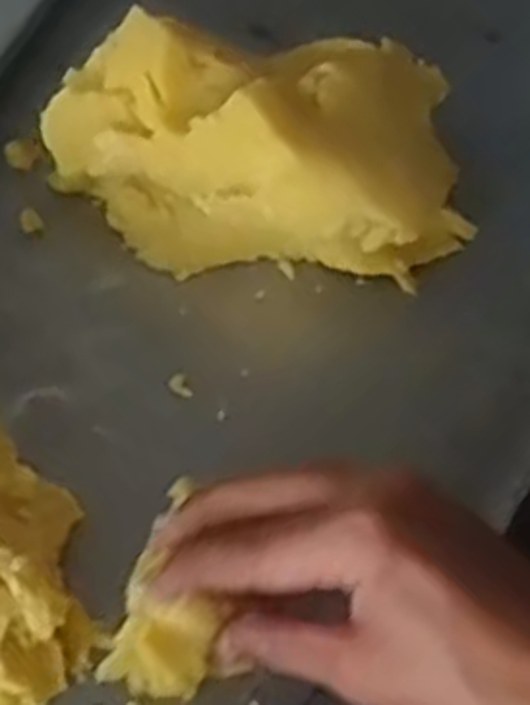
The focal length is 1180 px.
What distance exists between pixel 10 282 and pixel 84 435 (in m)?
0.089

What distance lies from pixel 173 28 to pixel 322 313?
0.477ft

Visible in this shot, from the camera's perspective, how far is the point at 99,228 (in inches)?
22.15

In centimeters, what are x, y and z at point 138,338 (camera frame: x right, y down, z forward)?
(-5.7, -0.7, 53.2)

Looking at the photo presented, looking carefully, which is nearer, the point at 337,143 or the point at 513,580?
the point at 513,580

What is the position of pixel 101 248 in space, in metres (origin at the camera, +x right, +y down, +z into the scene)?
(-0.077, -0.050, 0.560)

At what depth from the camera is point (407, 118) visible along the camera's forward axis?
0.527 metres

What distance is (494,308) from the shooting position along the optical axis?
0.542m

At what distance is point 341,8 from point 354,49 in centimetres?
14.2

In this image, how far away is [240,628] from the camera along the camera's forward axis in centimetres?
42.8

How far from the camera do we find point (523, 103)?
0.623m

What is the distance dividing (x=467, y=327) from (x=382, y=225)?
64 millimetres

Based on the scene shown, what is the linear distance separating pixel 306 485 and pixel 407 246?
15.1 cm

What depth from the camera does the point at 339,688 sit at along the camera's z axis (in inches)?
16.26

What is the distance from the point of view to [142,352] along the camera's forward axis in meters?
0.529

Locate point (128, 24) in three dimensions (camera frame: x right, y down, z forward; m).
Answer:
(-0.063, -0.151, 0.529)

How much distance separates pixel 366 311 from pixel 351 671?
0.180 m

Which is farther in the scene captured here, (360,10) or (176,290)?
(360,10)

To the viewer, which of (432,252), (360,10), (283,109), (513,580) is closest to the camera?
(513,580)

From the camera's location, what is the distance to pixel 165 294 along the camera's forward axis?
545 mm

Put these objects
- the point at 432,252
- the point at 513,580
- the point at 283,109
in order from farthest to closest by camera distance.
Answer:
the point at 432,252 → the point at 283,109 → the point at 513,580

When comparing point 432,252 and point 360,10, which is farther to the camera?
point 360,10

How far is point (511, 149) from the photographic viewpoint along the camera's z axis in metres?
0.596
